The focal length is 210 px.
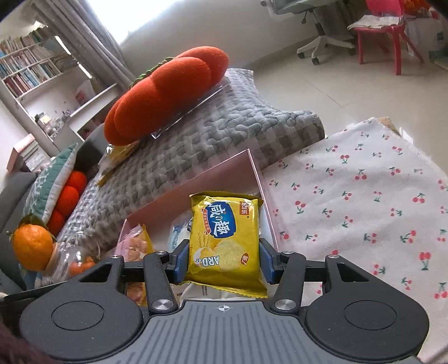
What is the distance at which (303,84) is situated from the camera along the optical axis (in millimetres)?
1116

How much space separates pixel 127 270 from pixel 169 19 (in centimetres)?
214.4

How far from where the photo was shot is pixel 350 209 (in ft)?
0.620

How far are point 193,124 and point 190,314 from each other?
0.368 metres

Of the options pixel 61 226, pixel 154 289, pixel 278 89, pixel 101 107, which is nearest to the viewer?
pixel 154 289

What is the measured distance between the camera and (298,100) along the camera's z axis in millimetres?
1018

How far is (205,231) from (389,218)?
0.174 metres

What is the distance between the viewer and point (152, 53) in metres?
1.591

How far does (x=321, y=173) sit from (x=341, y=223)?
0.245 ft

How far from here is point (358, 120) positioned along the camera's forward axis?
688mm

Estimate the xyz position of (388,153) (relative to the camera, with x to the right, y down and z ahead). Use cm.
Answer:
(20.0, -4.8, 19.5)

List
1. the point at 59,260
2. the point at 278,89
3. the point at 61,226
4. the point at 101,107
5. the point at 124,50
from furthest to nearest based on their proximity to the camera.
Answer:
the point at 124,50 → the point at 101,107 → the point at 278,89 → the point at 61,226 → the point at 59,260

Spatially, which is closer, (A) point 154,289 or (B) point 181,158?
(A) point 154,289

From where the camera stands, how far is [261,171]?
0.969 feet

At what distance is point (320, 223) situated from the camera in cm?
20.1

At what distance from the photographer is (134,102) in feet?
1.188

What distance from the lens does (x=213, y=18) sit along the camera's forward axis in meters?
1.416

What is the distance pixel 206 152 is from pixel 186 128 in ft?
0.317

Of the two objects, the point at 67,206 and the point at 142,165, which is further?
the point at 67,206

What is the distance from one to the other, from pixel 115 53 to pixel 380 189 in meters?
2.254

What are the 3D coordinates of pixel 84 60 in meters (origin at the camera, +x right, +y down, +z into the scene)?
(-1.452, -1.376, 1.465)

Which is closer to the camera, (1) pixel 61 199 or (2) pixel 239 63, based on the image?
(1) pixel 61 199

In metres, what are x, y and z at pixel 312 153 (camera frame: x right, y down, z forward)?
(0.121, -0.055, 0.266)
